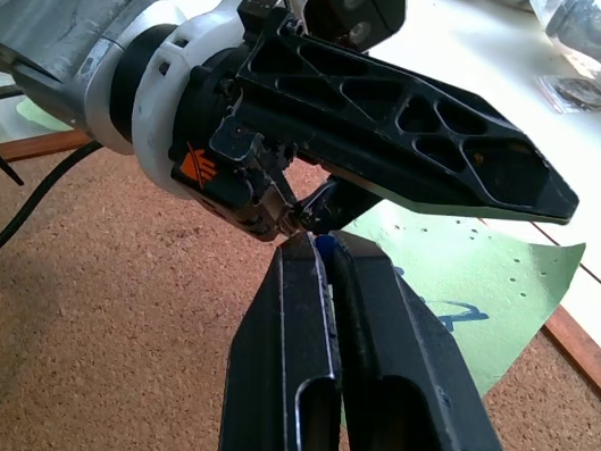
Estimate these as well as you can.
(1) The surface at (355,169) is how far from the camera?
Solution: 10 centimetres
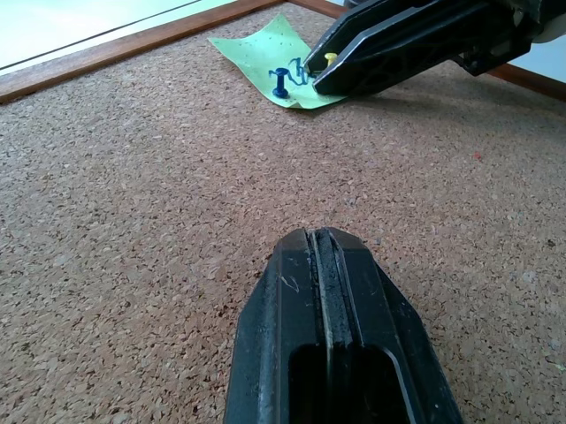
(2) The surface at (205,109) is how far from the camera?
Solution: 16 centimetres
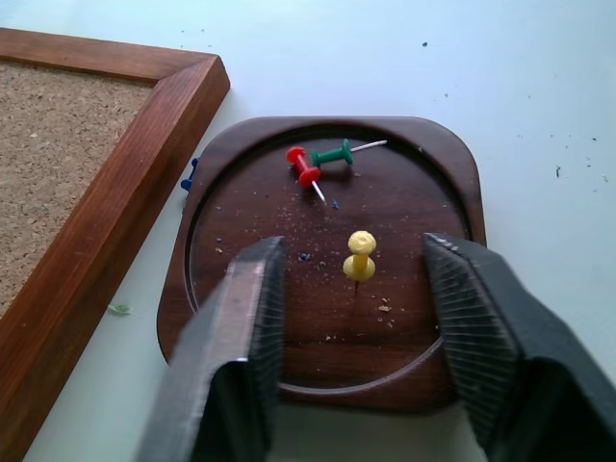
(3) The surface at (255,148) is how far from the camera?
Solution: 13 centimetres
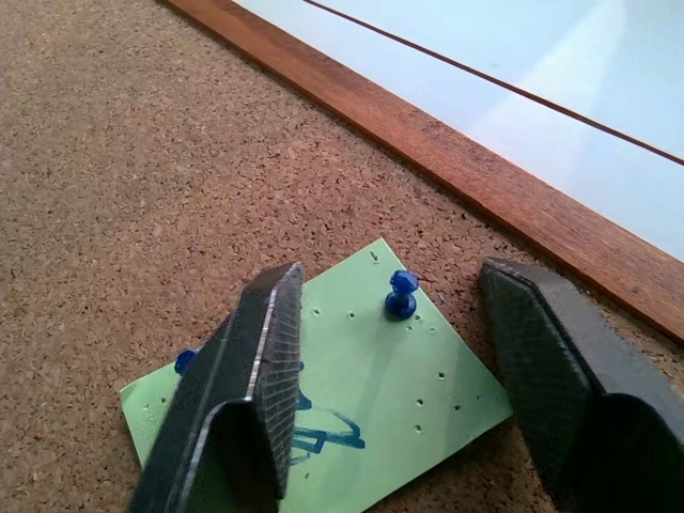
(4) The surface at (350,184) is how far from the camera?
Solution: 12 centimetres
